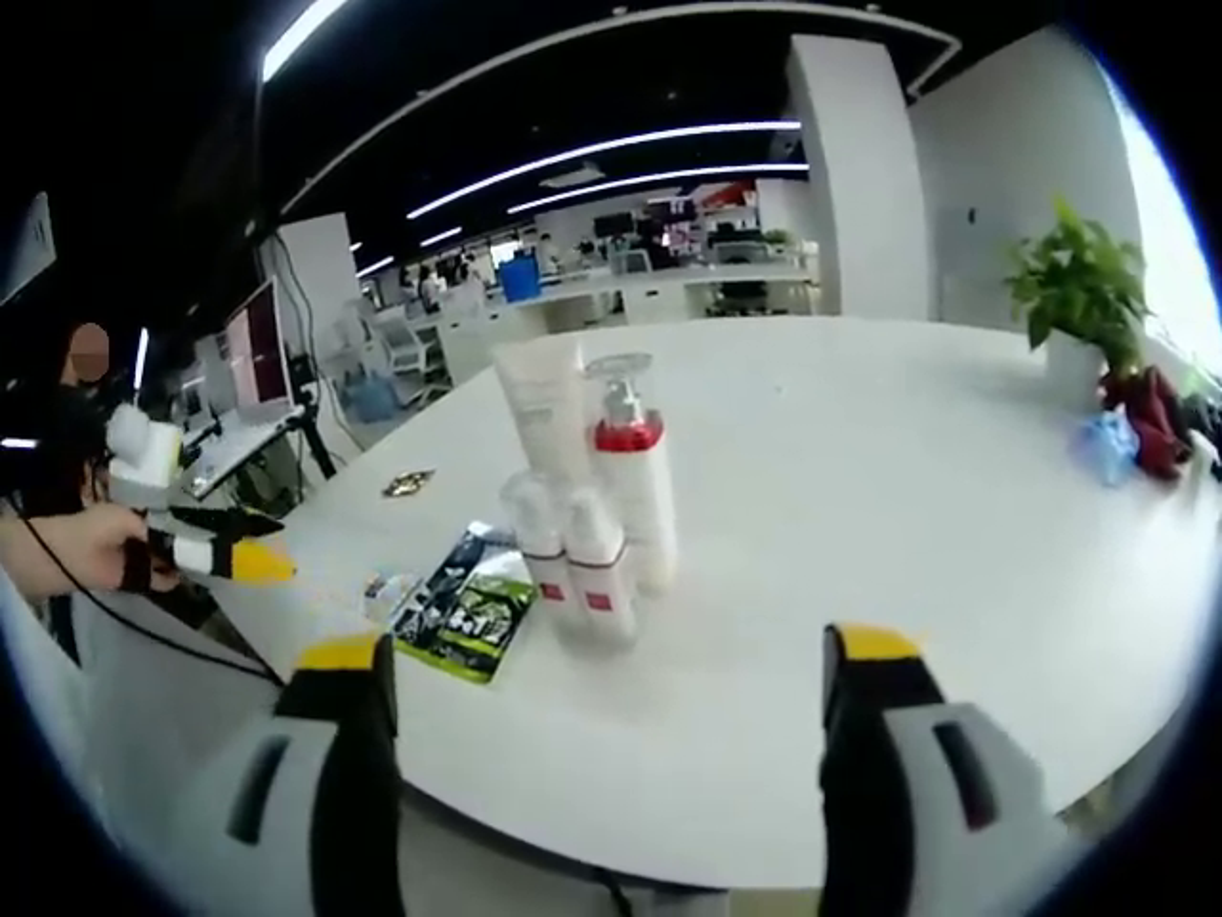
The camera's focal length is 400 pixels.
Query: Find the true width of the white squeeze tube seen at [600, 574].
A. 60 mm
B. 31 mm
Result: B. 31 mm
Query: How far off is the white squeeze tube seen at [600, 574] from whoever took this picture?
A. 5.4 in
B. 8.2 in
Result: B. 8.2 in
